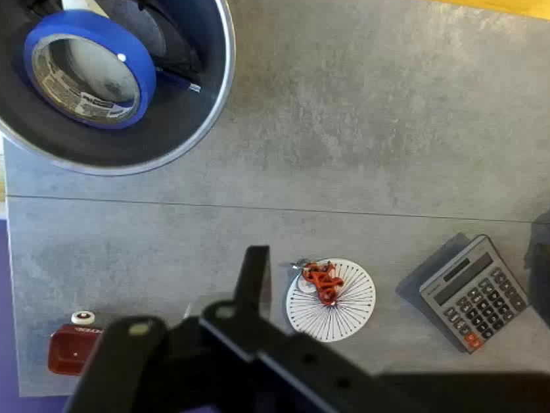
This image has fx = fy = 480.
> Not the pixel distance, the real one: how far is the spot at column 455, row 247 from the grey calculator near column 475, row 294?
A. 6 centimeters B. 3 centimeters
A
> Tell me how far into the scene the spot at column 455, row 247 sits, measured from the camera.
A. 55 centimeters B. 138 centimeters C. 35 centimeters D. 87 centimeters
A
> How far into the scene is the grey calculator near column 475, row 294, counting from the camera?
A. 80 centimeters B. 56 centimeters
B
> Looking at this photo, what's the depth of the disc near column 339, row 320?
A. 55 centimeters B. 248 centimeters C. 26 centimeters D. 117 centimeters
A
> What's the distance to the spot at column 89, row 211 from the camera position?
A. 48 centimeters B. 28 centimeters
A
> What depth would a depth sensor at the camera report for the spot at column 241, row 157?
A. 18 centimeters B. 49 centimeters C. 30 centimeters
B
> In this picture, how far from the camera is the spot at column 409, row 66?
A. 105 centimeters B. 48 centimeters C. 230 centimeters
B
